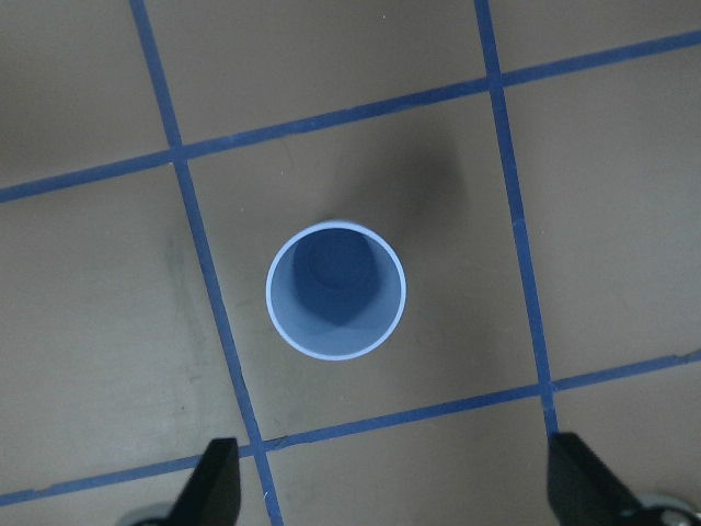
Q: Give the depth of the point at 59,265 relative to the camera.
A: around 38 cm
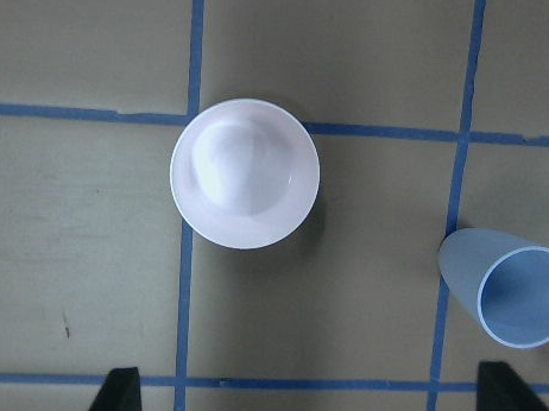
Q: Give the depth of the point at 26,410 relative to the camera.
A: around 50 cm
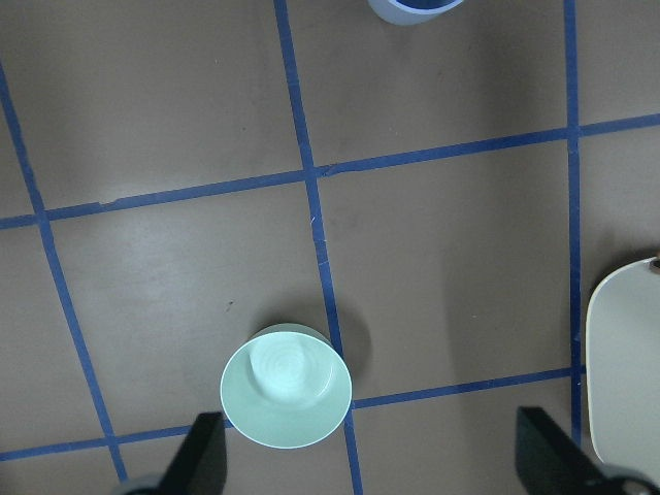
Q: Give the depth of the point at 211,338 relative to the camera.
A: around 47 cm
